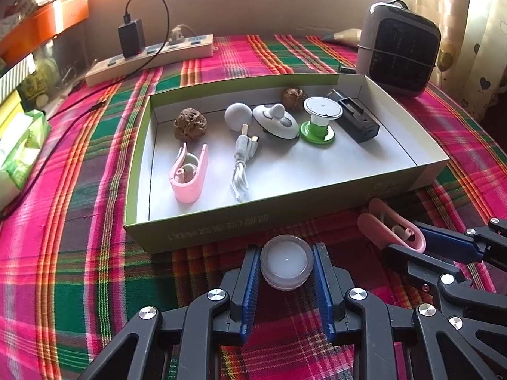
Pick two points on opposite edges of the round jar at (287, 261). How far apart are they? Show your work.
Physical size ≈ 2.9 cm
Edges: (287, 234), (287, 290)
Size in pixels = 290 − 234 = 56 px
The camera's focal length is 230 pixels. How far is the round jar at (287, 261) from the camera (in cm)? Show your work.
Depth = focal length × physical size / size in pixels = 230 × 2.9 / 56 = 11.9 cm
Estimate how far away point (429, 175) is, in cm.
16.9
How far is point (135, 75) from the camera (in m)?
0.29
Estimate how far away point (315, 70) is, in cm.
31.3
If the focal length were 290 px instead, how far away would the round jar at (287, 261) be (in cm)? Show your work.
Depth = focal length × physical size / size in pixels = 290 × 2.9 / 56 = 15.0 cm
